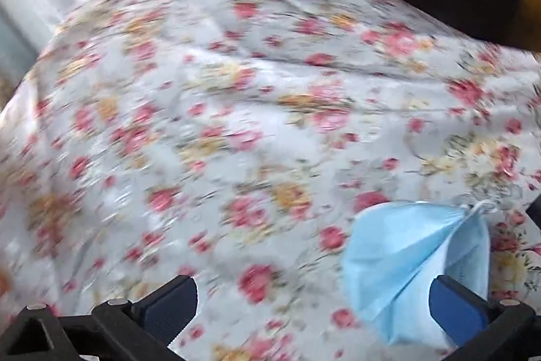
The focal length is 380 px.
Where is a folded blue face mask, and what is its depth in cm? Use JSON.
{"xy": [407, 261], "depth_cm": 17.9}
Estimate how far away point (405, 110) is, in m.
0.24
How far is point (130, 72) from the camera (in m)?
0.33
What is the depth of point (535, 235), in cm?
20.2
